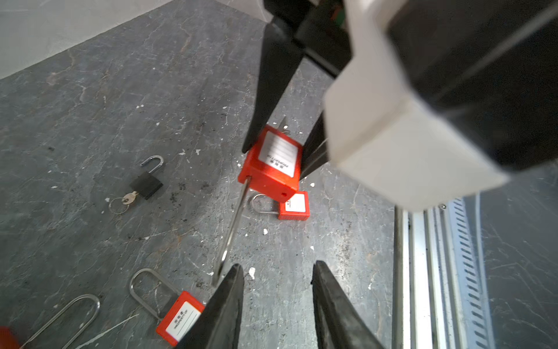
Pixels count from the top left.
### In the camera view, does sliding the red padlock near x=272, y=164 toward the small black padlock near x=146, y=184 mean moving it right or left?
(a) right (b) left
(b)

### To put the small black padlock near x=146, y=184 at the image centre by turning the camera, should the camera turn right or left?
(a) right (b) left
(b)

